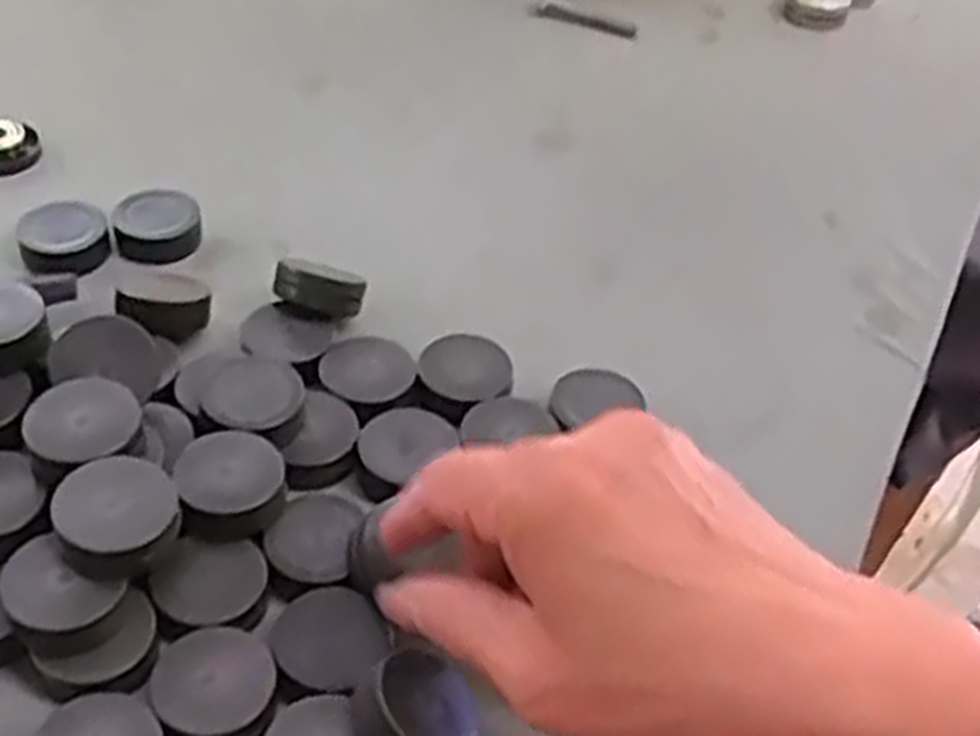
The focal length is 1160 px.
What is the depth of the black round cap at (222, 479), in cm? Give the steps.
Opposite edges: (172, 478), (285, 478)
True size ≈ 3.4 cm
Apparent size = 285 - 172 = 113 px
Distance from the camera = focal length * true size / apparent size = 1160 * 3.4 / 113 = 34.9 cm
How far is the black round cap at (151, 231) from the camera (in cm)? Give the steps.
Opposite edges: (111, 227), (202, 227)
True size ≈ 3.6 cm
Apparent size = 202 - 111 = 91 px
Distance from the camera = focal length * true size / apparent size = 1160 * 3.6 / 91 = 45.9 cm
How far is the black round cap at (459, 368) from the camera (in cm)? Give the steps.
Opposite edges: (418, 368), (513, 368)
True size ≈ 3.3 cm
Apparent size = 513 - 418 = 95 px
Distance from the camera = focal length * true size / apparent size = 1160 * 3.3 / 95 = 40.3 cm
